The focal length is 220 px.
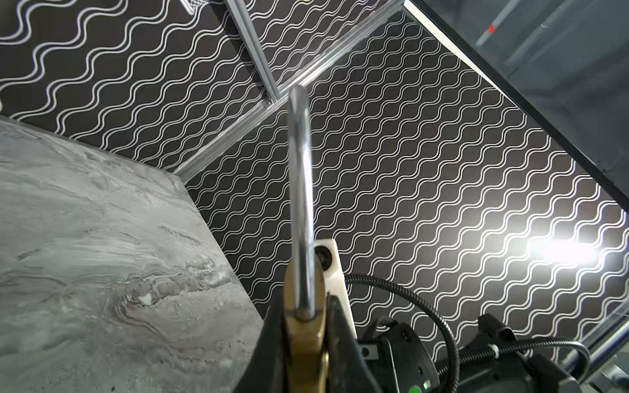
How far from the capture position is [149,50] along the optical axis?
42.0 centimetres

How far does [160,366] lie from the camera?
29.8cm

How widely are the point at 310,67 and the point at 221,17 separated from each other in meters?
0.346

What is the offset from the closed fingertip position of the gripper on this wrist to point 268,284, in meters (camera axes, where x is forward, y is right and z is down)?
(0.567, -0.123, 0.232)

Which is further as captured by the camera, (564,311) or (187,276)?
(564,311)

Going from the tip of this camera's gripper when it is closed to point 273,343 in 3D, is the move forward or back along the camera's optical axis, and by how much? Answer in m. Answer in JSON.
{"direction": "back", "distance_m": 0.034}

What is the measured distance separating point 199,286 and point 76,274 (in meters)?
0.215

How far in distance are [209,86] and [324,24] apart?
0.378 meters

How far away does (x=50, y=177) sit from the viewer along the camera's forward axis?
328 mm

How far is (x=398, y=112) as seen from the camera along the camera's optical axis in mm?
697

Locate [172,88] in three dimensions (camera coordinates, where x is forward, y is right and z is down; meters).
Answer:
(0.506, -0.314, -0.205)

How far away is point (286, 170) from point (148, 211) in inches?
14.87

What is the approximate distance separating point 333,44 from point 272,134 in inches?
13.88

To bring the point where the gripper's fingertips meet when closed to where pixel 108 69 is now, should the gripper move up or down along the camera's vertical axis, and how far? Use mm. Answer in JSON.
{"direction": "up", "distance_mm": 244}

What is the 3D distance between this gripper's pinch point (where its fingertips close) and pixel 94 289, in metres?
0.347

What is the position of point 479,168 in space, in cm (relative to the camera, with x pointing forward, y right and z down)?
(62.8, 48.6, -4.1)

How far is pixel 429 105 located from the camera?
0.686 m

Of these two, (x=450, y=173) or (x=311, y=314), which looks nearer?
(x=311, y=314)

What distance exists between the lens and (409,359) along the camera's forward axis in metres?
0.212

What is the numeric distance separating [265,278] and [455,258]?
542 millimetres

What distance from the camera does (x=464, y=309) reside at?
57.4 centimetres

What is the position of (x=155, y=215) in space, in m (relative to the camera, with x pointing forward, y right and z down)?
(0.480, -0.336, 0.065)

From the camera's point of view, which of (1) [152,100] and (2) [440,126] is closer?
(1) [152,100]

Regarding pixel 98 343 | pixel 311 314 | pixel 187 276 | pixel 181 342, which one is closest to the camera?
pixel 311 314

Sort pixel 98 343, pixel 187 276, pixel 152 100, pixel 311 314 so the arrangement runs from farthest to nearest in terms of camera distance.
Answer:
1. pixel 152 100
2. pixel 187 276
3. pixel 98 343
4. pixel 311 314

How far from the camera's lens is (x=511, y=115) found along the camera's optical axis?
0.643 m

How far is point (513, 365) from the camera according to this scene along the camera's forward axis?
256 millimetres
